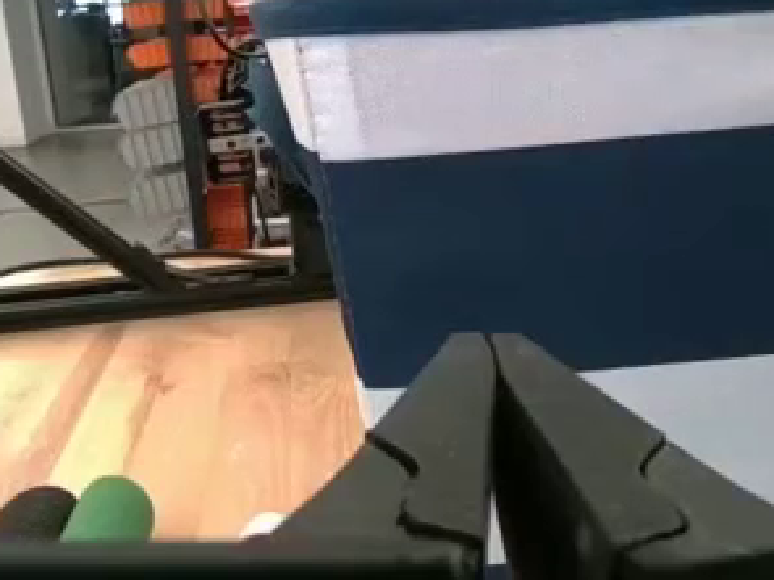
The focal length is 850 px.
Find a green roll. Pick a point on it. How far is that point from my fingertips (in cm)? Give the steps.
Where the fingertips would meet: pixel (482, 365), depth ≈ 10.9 cm
Green roll: pixel (114, 518), depth ≈ 39.4 cm
Forward = object depth - fingertip depth = 39.4 - 10.9 = 28.5 cm
Right of the fingertips ≈ -14.4 cm
Down from the fingertips ≈ 12.0 cm
Straight-line distance = √(forward² + right² + down²) = √(28.5² + (-14.4)² + 12.0²) = 34.1 cm
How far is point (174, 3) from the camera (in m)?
2.629
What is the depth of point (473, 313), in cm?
20.0
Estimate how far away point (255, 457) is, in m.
0.502
